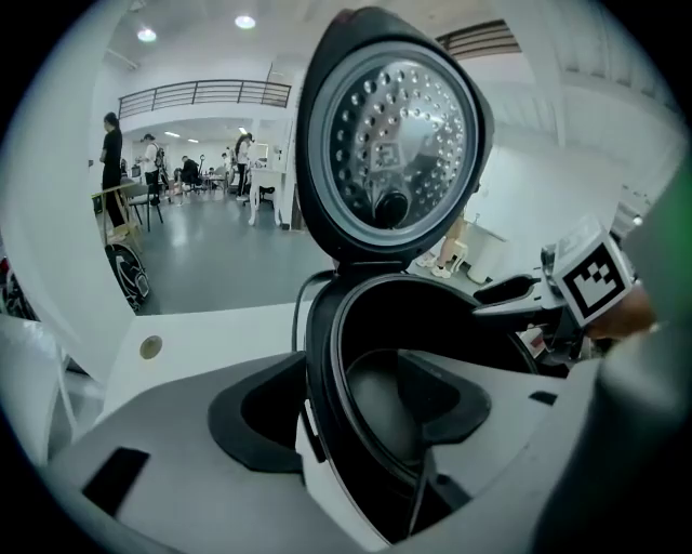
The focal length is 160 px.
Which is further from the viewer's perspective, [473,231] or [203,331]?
[473,231]

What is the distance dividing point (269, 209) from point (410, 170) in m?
3.31

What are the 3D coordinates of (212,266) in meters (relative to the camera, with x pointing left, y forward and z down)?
(1.316, 1.283, -0.069)

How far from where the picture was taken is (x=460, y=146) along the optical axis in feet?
0.51

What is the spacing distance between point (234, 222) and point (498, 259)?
3.99 meters

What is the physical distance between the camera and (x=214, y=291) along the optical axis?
1.09 m

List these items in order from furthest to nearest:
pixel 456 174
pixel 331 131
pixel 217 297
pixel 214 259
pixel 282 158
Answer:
pixel 282 158
pixel 214 259
pixel 217 297
pixel 456 174
pixel 331 131

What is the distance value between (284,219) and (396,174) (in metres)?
2.23

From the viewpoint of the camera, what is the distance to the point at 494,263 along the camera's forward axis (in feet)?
6.35

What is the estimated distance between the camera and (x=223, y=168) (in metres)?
3.32

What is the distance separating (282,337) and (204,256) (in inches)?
68.49

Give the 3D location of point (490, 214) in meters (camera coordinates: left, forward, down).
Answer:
(-2.235, 2.039, -0.946)

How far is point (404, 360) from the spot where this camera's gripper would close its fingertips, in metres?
0.04

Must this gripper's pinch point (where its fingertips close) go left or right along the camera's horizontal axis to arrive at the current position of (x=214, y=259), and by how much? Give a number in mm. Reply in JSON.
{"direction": "left", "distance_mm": 1383}

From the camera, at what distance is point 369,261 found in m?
0.21

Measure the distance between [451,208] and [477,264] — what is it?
8.495ft

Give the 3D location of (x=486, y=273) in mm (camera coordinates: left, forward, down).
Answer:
(-2031, 2024, -11)

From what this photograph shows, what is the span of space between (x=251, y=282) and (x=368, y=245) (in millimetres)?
1398

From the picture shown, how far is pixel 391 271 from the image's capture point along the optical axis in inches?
9.12

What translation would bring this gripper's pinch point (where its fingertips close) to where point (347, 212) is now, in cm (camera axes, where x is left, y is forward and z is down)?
(1.1, 5.4, -11.8)

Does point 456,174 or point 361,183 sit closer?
point 361,183

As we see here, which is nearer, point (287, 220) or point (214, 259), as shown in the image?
point (214, 259)

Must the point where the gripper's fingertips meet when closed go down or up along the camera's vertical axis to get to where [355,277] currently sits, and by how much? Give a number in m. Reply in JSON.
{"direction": "up", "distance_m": 0.050}

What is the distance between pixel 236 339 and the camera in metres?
0.28

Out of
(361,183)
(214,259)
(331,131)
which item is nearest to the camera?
(331,131)

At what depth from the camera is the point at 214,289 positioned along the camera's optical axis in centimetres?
110.1

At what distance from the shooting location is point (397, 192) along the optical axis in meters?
0.18
